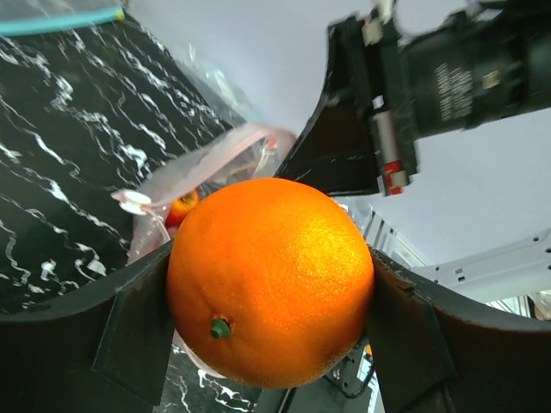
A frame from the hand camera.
Does point (x=388, y=108) fall at a range of less than 40 cm from the camera? Write 1 for yes and 0 for no. Answer: 1
Point (x=388, y=108) and point (x=164, y=264): distance in cm? No need to be exact. Answer: 14 cm or so.
What's the range from the camera to point (x=83, y=398) in cm? No need to be exact. Answer: Maybe 7 cm.
Give the depth of point (x=344, y=70) relative to the camera. Measure in cm. No need to be exact. Answer: Depth: 19 cm.
Does the gap between the lens and point (x=342, y=181) exceed 15 cm? Write 1 for yes and 0 for no. Answer: 1
Where along the depth axis is point (x=484, y=147), counting from the camera in cm? No need to be exact. Answer: Somewhere near 59 cm.
More than 20 cm between the camera and point (x=164, y=264)? Write 1 for yes and 0 for no. Answer: 0
